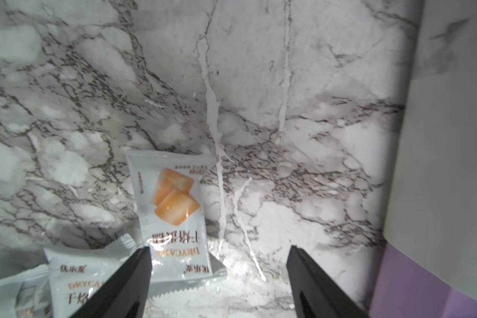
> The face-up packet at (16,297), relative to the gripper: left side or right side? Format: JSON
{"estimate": "left"}
